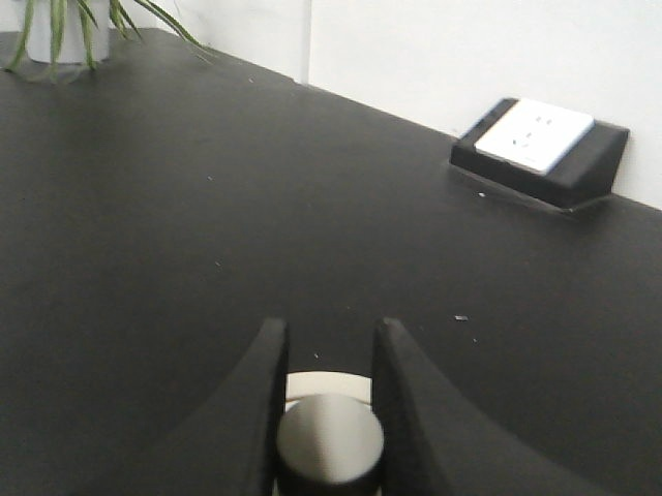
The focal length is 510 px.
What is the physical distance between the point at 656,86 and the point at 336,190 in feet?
1.015

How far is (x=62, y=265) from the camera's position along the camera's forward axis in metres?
0.358

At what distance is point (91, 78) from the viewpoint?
0.859 m

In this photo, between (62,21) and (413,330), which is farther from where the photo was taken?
(62,21)

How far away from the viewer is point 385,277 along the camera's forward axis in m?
0.367

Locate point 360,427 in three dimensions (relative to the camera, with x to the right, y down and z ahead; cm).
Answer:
(0.6, 3.7, 9.7)

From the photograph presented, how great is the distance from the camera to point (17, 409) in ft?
0.804

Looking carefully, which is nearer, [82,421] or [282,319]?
[82,421]

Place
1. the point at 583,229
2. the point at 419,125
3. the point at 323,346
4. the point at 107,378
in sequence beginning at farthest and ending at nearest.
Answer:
the point at 419,125 → the point at 583,229 → the point at 323,346 → the point at 107,378

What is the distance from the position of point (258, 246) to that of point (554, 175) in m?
0.291

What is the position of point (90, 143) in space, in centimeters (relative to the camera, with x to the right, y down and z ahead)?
(-26.8, -9.9, 58.3)

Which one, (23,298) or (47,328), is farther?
(23,298)

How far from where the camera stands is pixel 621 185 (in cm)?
52.0

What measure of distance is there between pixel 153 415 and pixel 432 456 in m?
0.205

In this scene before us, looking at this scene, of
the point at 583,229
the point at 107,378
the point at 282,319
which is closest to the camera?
the point at 107,378

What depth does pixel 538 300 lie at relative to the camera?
1.152ft

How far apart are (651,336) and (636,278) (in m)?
0.072

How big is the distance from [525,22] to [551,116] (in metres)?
0.114

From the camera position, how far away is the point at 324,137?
0.643m

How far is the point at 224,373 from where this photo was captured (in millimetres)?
275

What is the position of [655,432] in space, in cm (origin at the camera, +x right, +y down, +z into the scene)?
(16.0, 10.0, 25.4)

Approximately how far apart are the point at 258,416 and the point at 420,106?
26.80 inches

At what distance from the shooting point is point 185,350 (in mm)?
288
